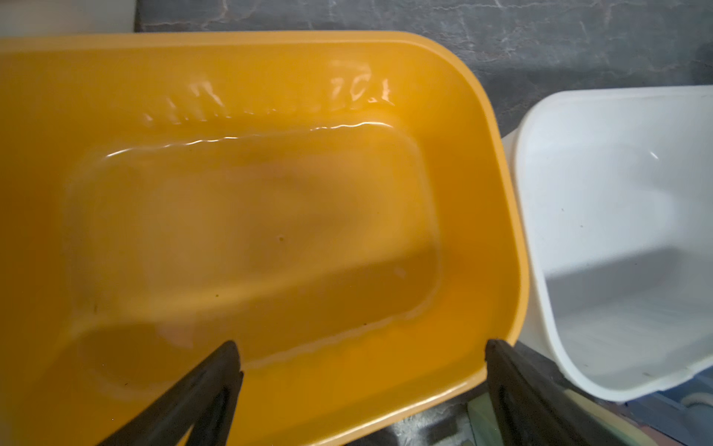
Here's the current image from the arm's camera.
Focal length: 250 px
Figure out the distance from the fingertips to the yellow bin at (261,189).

113 mm away.

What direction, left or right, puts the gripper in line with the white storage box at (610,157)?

Going by the photo, right.

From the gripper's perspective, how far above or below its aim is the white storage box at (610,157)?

28 mm up.

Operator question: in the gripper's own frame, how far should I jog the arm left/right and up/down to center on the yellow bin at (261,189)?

Go 63 mm left and 30 mm up.

